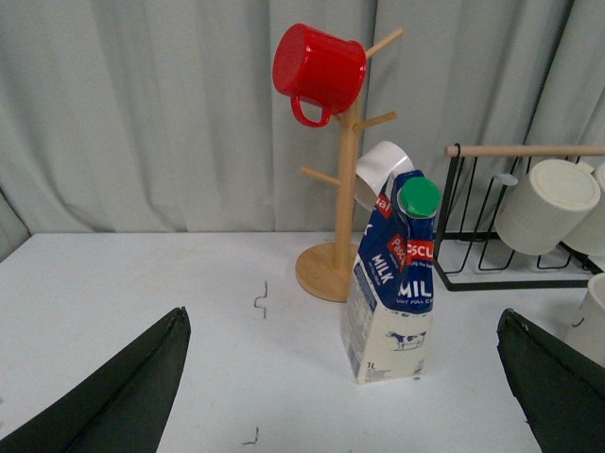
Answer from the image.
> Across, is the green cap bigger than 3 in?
No.
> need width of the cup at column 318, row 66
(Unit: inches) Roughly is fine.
3
